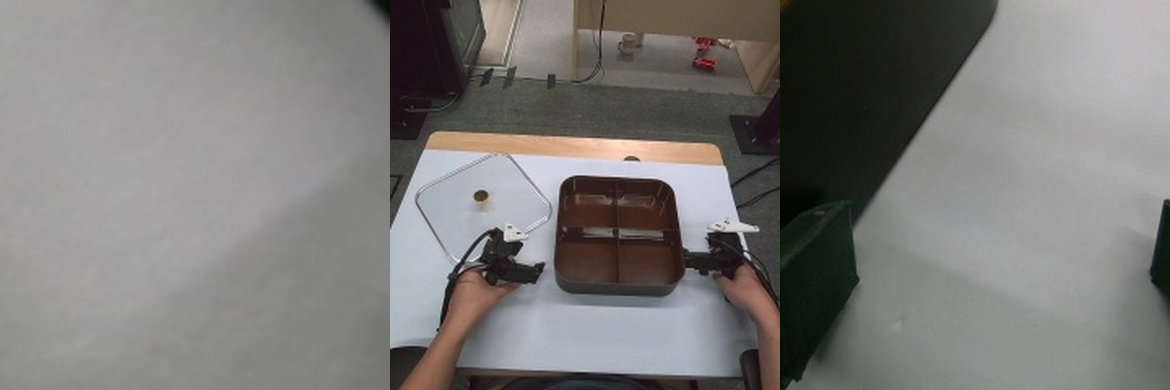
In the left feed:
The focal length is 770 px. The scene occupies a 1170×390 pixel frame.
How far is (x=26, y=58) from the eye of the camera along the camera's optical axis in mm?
123

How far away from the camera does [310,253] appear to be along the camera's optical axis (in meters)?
0.120

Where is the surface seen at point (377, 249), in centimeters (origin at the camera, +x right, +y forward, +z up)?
(2.7, 12.2, -0.8)

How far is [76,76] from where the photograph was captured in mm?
124

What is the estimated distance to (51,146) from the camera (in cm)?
11.9

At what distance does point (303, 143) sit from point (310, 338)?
0.102 ft

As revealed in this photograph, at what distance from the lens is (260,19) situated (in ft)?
0.436

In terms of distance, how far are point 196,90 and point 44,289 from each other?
0.134ft

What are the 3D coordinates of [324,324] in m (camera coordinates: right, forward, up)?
(0.019, 0.117, -0.019)

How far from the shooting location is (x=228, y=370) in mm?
112

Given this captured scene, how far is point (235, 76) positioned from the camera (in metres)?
0.129

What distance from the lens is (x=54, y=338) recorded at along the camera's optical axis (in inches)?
4.29

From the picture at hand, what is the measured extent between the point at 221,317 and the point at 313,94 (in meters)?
0.041

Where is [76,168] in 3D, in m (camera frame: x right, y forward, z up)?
(-0.019, 0.118, 0.004)

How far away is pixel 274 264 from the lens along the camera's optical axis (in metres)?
0.119

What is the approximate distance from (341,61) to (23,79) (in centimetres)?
5.3
